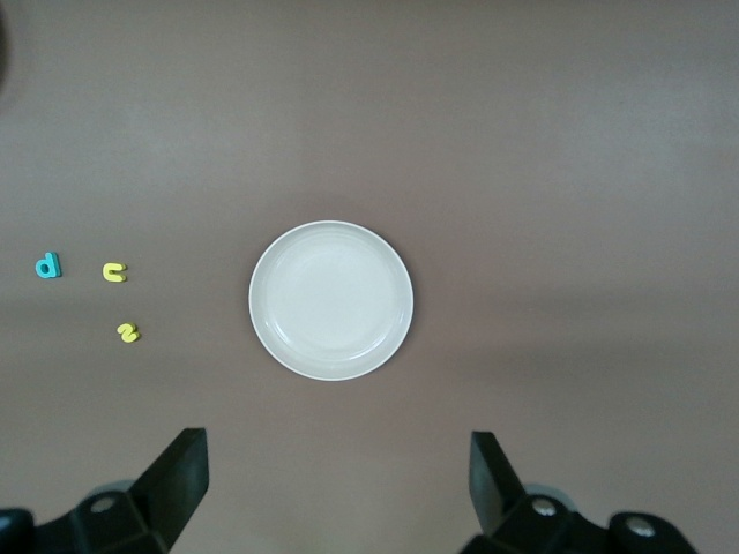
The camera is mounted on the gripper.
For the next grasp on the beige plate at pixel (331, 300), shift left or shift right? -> Left, as far as I can tell.
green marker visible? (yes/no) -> no
